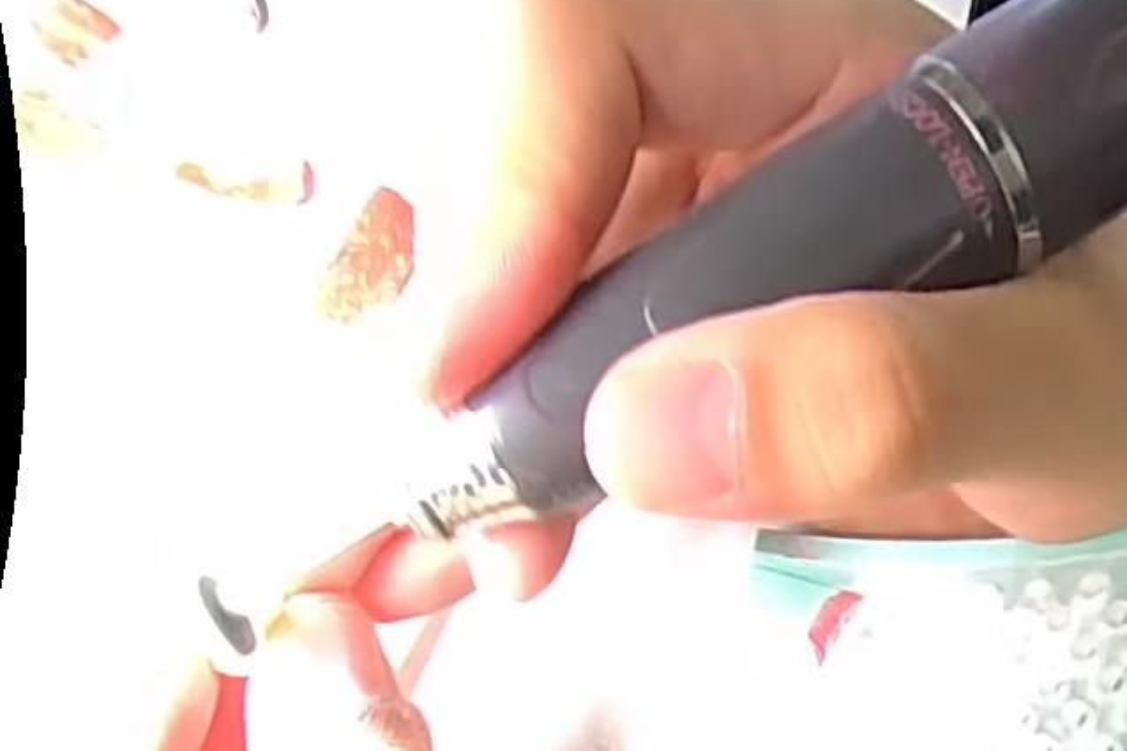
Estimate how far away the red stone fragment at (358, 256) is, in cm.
23.5
